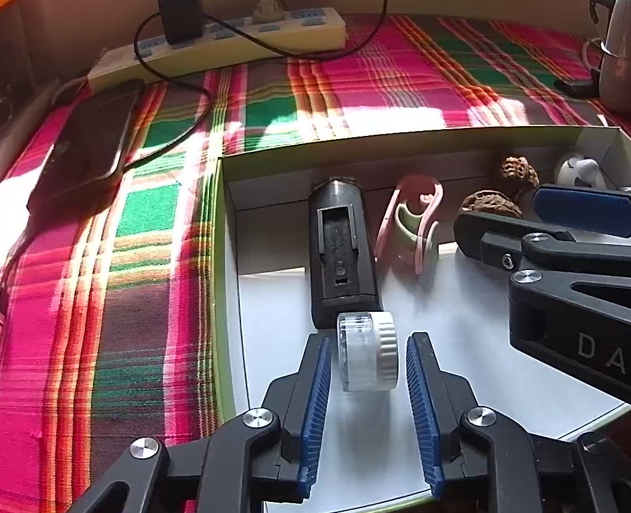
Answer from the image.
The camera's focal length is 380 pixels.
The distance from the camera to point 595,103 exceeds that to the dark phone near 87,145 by 36 mm.
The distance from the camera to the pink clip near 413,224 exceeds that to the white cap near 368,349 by 48 mm.
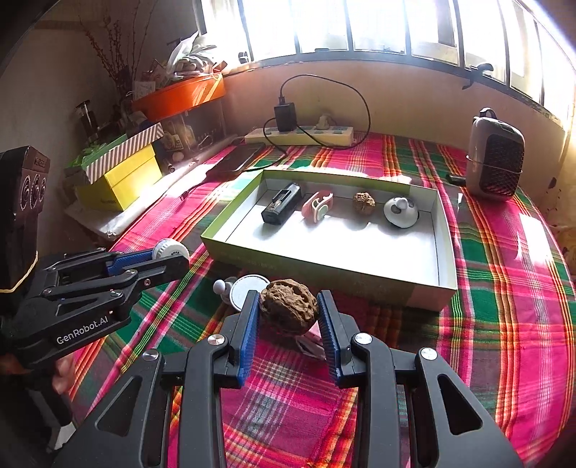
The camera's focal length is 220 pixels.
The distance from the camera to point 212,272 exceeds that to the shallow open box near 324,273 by 51 mm.
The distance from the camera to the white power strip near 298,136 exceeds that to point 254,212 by 160 mm.
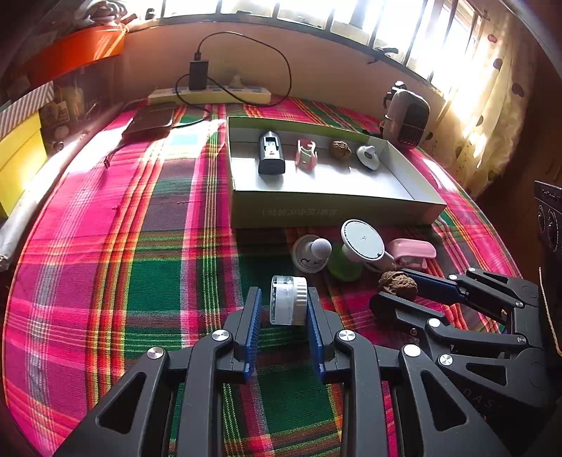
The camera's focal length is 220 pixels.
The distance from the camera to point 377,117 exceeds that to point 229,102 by 211 mm.
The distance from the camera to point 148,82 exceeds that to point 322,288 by 215 mm.
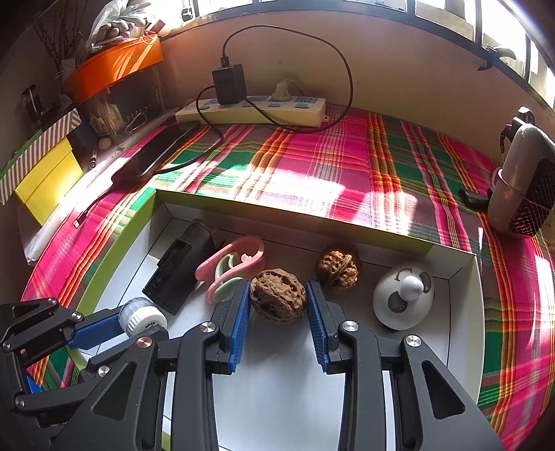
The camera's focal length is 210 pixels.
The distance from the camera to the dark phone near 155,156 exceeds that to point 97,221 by 45 mm.
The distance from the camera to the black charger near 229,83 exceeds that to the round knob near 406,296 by 171 mm.
